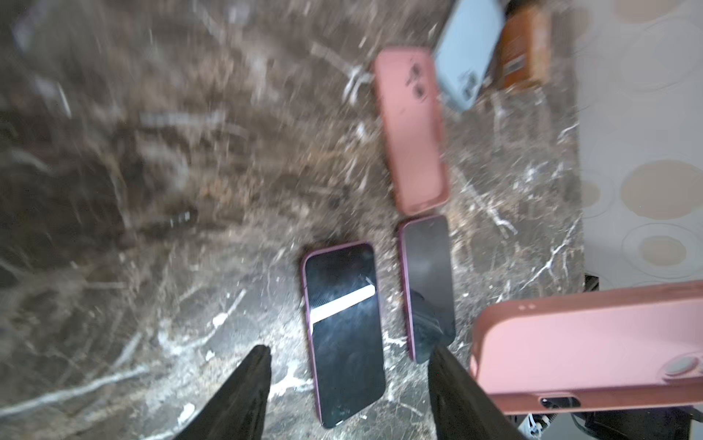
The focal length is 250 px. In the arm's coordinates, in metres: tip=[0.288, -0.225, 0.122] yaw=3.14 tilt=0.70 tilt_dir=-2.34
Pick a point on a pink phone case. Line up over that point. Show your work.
Pink phone case: pixel (404, 66)
Where the gripper would land: (272, 292)
Offset right in the picture ≈ 0.129 m
Offset up in the picture ≈ 0.199 m
Picture right, in the arm's axes = (cos(yaw), sin(yaw)) = (cos(3.14), sin(3.14)) = (-1.000, 0.002)
Picture up, in the arm's axes = (-sin(yaw), cos(yaw)) = (-0.002, -1.000)
Move = offset right × picture right + offset up × picture up = 0.129 × (-1.000, 0.002) + 0.199 × (-0.002, -1.000) = (-0.129, -0.199) m
Goal = tip + move = (0.288, -0.225) + (-0.129, -0.199) = (0.159, -0.424) m
Length of the move = √((-0.129)² + (-0.199)²) = 0.237 m
Lined up to begin with (within 0.02 m)? 0.237 ≥ 0.02, so no
